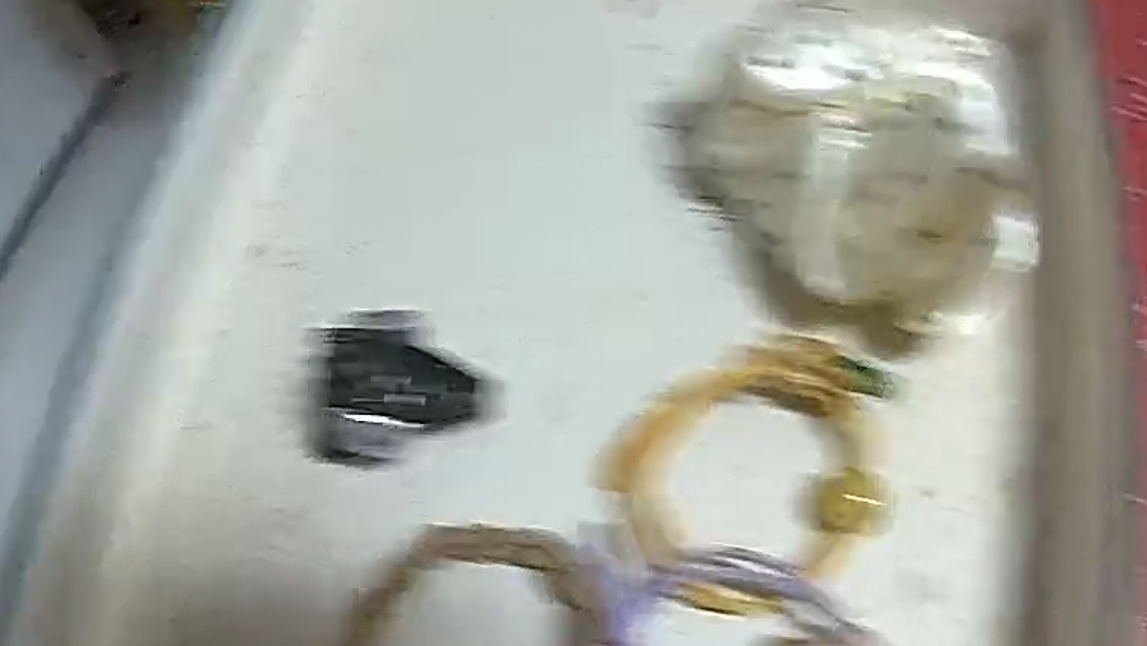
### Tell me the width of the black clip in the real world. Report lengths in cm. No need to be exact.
4

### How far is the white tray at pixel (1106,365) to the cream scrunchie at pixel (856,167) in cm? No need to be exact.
6

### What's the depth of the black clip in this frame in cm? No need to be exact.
18

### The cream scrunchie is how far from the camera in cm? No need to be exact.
16

